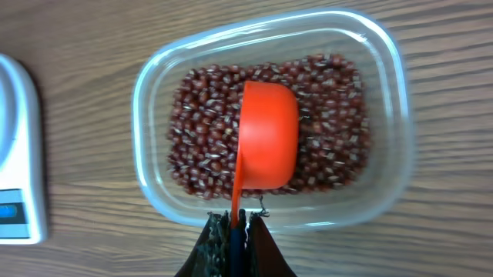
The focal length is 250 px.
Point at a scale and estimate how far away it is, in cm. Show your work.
Pixel: (23, 208)
Opposite edges: (23, 68), (23, 244)
Apparent size = 244 - 68 = 176 px
Real size ≈ 19.2 cm
Distance from the camera = focal length · real size / apparent size = 250 · 19.2 / 176 = 27.3 cm
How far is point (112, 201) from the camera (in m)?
0.25
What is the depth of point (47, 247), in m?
0.28
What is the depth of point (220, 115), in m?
0.17
